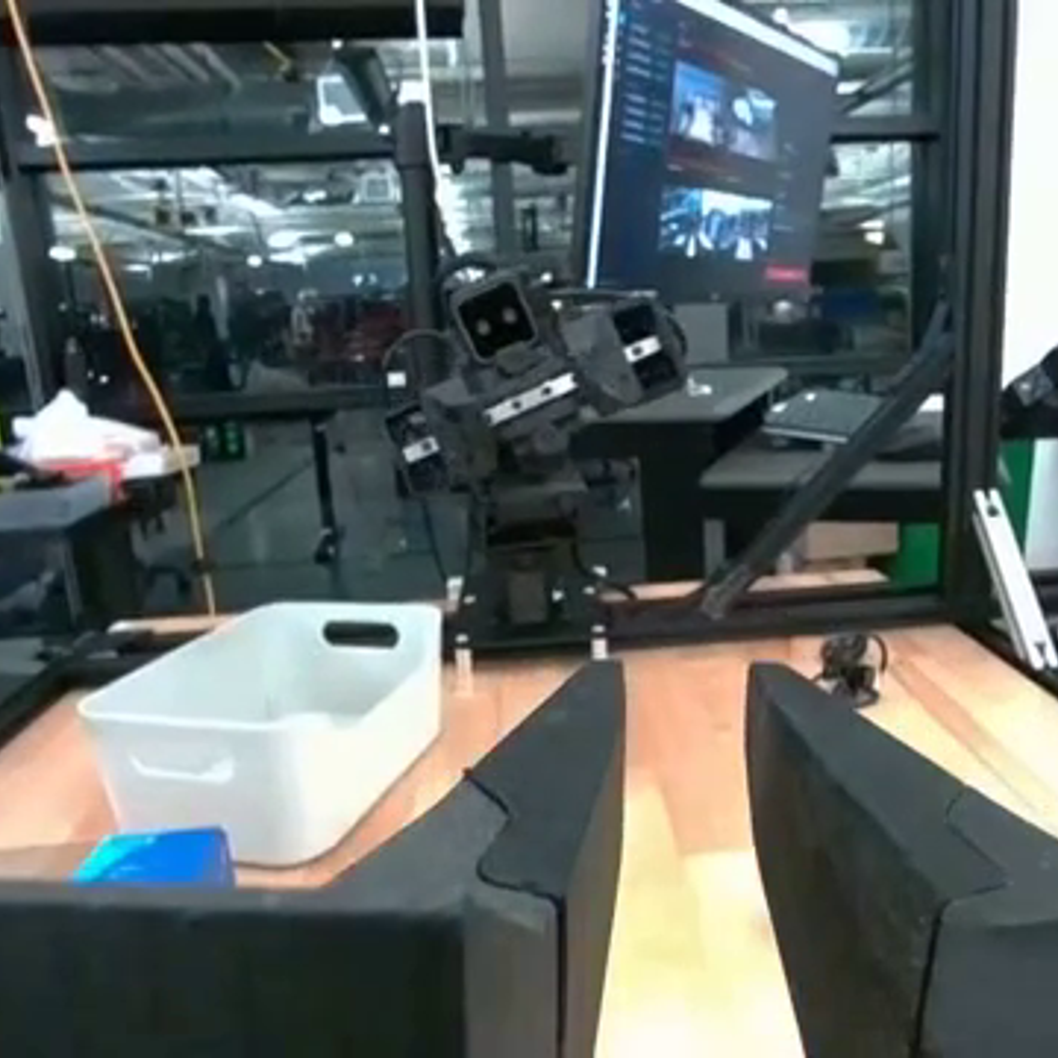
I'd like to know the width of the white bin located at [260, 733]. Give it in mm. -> Around 196 millimeters across.
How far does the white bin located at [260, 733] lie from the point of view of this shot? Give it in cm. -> 48.3 centimeters from the camera.
